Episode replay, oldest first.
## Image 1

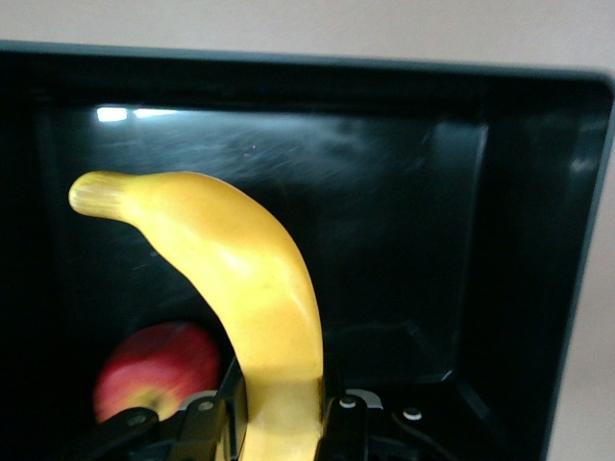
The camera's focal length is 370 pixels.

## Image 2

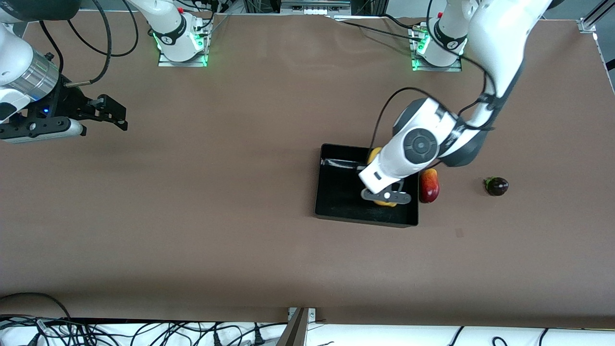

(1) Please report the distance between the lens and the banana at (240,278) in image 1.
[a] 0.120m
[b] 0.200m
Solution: [a]
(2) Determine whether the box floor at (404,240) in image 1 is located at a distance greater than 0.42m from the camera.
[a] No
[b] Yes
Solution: [a]
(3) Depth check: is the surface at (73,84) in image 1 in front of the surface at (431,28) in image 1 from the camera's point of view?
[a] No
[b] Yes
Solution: [b]
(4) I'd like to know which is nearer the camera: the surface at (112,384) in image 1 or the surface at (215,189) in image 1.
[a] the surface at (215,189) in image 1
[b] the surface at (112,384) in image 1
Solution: [a]
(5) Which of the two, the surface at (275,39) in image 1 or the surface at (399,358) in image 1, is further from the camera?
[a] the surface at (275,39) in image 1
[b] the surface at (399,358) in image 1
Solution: [b]
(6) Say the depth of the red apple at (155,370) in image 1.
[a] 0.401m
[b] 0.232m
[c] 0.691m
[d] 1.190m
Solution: [b]
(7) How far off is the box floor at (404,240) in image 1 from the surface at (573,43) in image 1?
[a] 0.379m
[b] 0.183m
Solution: [b]
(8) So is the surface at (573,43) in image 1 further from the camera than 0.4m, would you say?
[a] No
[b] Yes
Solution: [a]
